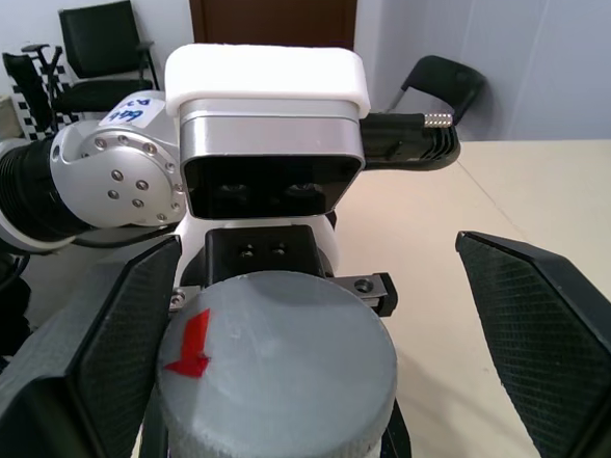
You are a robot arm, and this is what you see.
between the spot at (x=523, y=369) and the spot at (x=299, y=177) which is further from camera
Of the two, the spot at (x=523, y=369) and the spot at (x=299, y=177), the farther is the spot at (x=299, y=177).
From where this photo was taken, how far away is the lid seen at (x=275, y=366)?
Seen from the camera, the lid seen at (x=275, y=366) lies at a depth of 3.0 inches.
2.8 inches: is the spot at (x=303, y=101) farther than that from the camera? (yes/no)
Yes
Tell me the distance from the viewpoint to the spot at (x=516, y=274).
As far as I can tell, the spot at (x=516, y=274) is 3.1 inches from the camera.
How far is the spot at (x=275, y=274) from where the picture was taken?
In camera coordinates, the spot at (x=275, y=274) has a depth of 3.8 inches.
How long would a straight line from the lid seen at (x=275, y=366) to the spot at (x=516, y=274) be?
Going straight from the lid seen at (x=275, y=366) to the spot at (x=516, y=274) covers 1.9 inches.
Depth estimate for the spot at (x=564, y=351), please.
Along the camera's viewing axis, the spot at (x=564, y=351) is 2.6 inches out.
